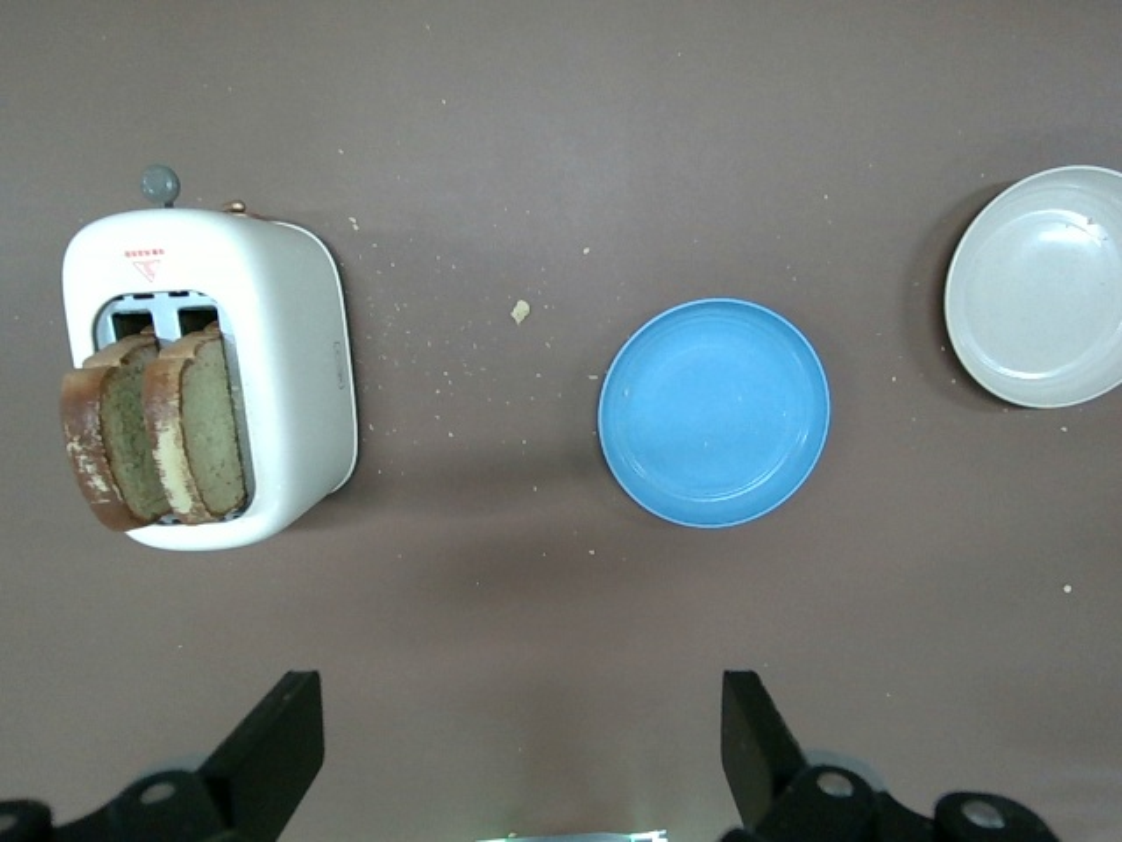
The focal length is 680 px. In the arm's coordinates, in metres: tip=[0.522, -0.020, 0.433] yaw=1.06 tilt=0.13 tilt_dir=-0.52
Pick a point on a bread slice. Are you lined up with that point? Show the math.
Bread slice: at (99, 407)
Going straight down, the gripper lands at: (555, 388)
Offset right in the image ~ -0.242 m
Offset up in the image ~ 0.033 m (measured parallel to the ground, though from here the point appears below the landing spot)
Image right, in the arm's axes = (cos(yaw), sin(yaw)) = (cos(1.06), sin(1.06)) = (0.489, 0.872)
Image up, in the arm's axes = (-sin(yaw), cos(yaw)) = (-0.872, 0.489)
Move = offset right * image right + offset up * image up = -0.242 * (0.489, 0.872) + 0.033 * (-0.872, 0.489) = (-0.147, -0.195) m
New position = tip + move = (0.522, -0.020) + (-0.147, -0.195) = (0.375, -0.215) m
Distance to move = sqrt((-0.147)**2 + (-0.195)**2) = 0.244 m
Lined up (within 0.02 m)? 0.244 >= 0.02, so no
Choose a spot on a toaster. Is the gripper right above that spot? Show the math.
Toaster: at (169, 271)
Going straight down, the gripper lands at: (555, 388)
Offset right in the image ~ -0.232 m
Offset up in the image ~ 0.105 m
Image right, in the arm's axes = (cos(yaw), sin(yaw)) = (cos(1.06), sin(1.06)) = (0.489, 0.872)
Image up, in the arm's axes = (-sin(yaw), cos(yaw)) = (-0.872, 0.489)
Move = offset right * image right + offset up * image up = -0.232 * (0.489, 0.872) + 0.105 * (-0.872, 0.489) = (-0.205, -0.151) m
New position = tip + move = (0.522, -0.020) + (-0.205, -0.151) = (0.317, -0.171) m
Distance to move = sqrt((-0.205)**2 + (-0.151)**2) = 0.255 m
Lined up (within 0.02 m)? 0.255 >= 0.02, so no
